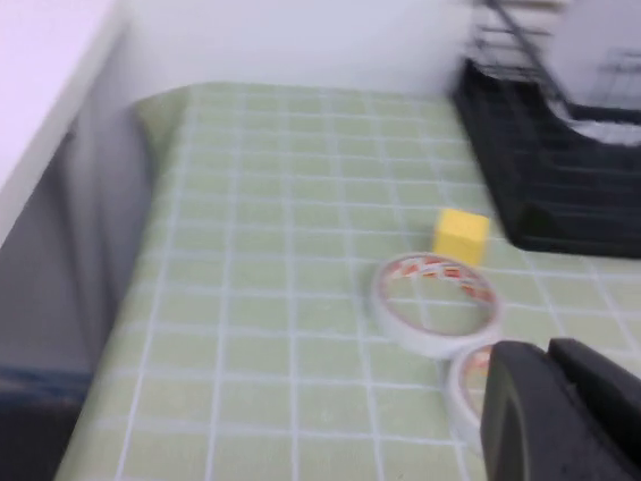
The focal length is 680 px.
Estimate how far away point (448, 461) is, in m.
0.403
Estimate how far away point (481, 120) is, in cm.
70.1
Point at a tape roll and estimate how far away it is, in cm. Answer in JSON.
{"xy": [426, 342], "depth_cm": 46.3}
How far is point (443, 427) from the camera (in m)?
0.422
